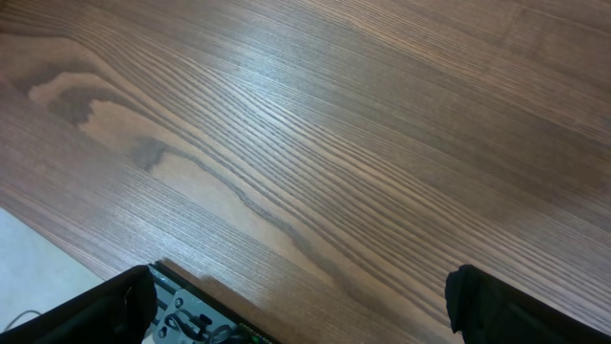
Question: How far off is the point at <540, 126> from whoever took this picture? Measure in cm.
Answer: 32.6 cm

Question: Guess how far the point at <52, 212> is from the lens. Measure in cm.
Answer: 39.9 cm

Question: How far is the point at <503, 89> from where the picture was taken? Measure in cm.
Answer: 33.5 cm

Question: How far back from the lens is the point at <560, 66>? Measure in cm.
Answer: 32.9 cm

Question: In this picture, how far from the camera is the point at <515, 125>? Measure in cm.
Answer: 33.0 cm

